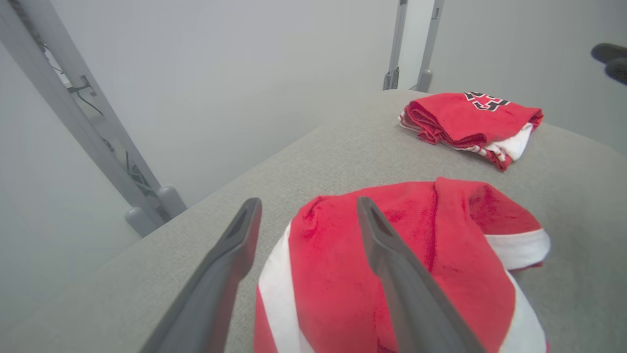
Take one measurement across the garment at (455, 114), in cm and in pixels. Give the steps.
True size ≈ 18.0 cm
Edge pixels: (415, 99), (527, 142)
Apparent size = √((527 - 415)² + (142 - 99)²) = 120 px
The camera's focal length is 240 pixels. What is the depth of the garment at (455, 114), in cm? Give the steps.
Distance = focal length × true size / apparent size = 240 × 18.0 / 120 = 36.0 cm
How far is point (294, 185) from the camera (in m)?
0.331
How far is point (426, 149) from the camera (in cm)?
36.2
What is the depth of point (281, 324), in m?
0.156
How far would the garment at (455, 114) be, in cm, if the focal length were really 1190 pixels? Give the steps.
Distance = focal length × true size / apparent size = 1190 × 18.0 / 120 = 178.5 cm
